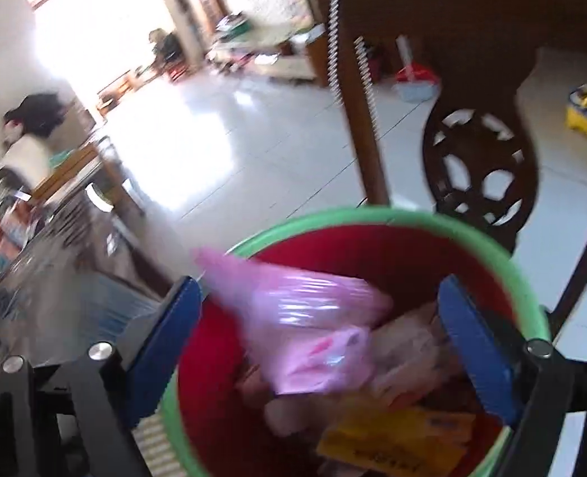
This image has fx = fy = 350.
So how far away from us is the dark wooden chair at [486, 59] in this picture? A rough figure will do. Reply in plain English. About 280 mm from the camera.
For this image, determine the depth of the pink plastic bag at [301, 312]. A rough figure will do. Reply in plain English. I'd say 208 mm.
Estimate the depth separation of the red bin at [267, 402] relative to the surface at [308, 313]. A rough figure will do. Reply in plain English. 46 mm behind.
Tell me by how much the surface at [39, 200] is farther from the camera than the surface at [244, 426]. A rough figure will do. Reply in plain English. The gap is 1484 mm.
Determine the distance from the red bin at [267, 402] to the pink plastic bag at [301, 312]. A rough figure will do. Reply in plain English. About 101 mm, straight-line.
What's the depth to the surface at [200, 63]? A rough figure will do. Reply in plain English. It's 4568 mm away.
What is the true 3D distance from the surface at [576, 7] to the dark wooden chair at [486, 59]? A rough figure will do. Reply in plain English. Looks like 121 mm.
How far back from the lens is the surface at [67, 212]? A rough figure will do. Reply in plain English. Estimated at 668 mm.
